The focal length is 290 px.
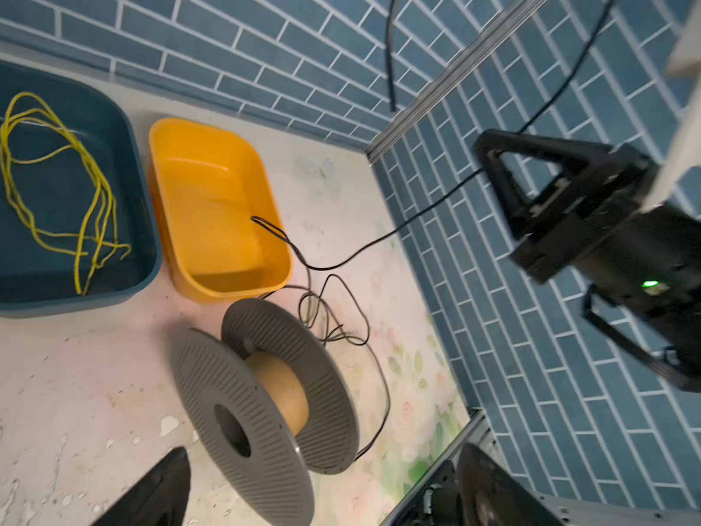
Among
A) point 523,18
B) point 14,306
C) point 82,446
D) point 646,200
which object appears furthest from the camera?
point 523,18

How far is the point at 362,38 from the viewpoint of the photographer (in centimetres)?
58.7

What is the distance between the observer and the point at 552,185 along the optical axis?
0.211 meters

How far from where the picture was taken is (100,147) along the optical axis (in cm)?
36.5

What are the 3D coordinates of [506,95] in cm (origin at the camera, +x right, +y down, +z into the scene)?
(33.2, -33.5, 70.7)

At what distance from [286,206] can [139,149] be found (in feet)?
0.802

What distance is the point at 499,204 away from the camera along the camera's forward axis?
24.2 centimetres

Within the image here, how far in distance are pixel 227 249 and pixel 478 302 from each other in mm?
608

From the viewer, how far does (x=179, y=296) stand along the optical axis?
0.366 metres

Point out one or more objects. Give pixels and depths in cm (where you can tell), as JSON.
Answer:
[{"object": "yellow bin", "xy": [226, 294]}, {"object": "dark teal bin", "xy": [48, 309], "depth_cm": 23.2}]

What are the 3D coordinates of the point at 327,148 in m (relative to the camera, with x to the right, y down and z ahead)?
(-0.062, -0.259, 0.748)

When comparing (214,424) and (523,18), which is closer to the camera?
(214,424)

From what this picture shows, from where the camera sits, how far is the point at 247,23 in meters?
0.473

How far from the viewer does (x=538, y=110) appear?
0.666 meters

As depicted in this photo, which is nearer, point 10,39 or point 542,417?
point 10,39

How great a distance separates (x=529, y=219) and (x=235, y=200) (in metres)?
0.418

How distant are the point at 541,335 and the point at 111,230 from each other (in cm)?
80.5

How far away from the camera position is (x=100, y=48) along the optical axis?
41.5 cm
